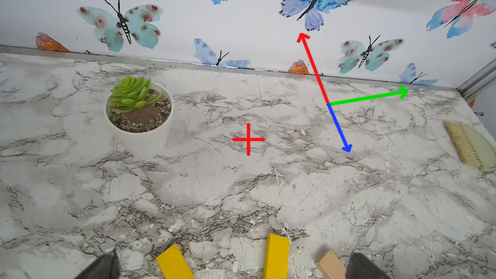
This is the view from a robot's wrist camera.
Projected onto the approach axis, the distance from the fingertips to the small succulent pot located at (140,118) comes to 23.4 centimeters.
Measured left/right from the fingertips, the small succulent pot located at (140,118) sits 11.9 centimeters left.
